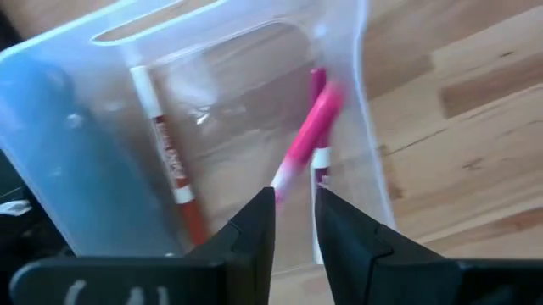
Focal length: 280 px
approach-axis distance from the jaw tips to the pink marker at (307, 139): 2 inches
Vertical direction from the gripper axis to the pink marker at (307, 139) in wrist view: up
